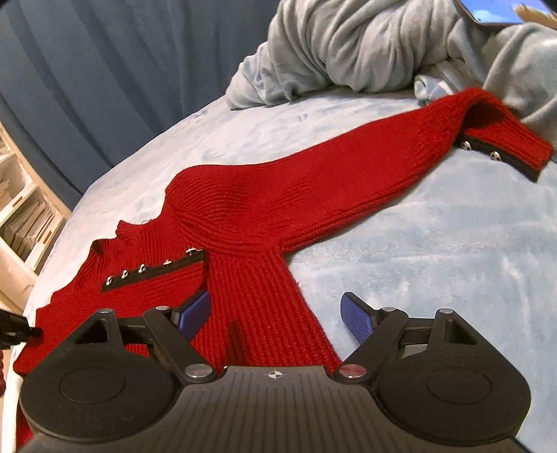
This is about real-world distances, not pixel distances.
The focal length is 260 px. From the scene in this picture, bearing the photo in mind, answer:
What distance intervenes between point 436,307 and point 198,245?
0.22 metres

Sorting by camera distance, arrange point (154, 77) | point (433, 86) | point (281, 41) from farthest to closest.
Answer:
point (154, 77) > point (281, 41) > point (433, 86)

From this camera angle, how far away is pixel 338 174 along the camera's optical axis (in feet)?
0.82

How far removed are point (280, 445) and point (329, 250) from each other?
183 millimetres

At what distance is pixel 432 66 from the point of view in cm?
28.8

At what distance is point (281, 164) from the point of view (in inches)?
12.02

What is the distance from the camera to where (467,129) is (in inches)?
8.47

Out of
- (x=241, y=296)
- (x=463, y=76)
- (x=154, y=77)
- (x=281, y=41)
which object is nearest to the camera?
(x=241, y=296)

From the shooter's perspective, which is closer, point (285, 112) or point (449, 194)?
point (449, 194)

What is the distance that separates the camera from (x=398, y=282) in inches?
6.53

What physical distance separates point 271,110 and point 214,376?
64.5cm

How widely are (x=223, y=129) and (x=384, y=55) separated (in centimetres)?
46.3

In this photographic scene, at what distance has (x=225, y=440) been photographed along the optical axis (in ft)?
0.12

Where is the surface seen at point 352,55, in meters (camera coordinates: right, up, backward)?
(0.135, 0.323, -0.372)

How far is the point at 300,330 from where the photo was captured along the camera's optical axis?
15.8 centimetres

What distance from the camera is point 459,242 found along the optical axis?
161 millimetres

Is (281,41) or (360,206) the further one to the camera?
(281,41)

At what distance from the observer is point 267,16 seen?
2.886ft

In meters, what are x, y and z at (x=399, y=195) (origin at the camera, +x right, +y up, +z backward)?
(0.110, 0.036, -0.217)

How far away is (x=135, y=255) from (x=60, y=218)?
1171mm

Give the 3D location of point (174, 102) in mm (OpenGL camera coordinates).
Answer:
(-476, 614, -1025)

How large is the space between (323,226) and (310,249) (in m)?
0.02
